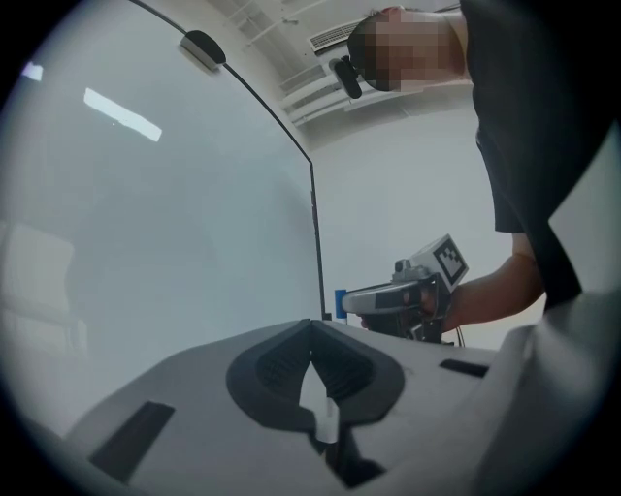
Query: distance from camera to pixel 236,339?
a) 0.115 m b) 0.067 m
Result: b
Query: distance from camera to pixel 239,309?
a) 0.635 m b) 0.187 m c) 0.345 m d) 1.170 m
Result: b
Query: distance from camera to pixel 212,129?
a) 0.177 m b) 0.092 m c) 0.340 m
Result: a
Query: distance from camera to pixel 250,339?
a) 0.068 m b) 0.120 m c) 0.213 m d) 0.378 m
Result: a
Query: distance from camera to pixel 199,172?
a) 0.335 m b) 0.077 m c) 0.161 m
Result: c
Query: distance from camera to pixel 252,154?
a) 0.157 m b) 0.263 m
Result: b
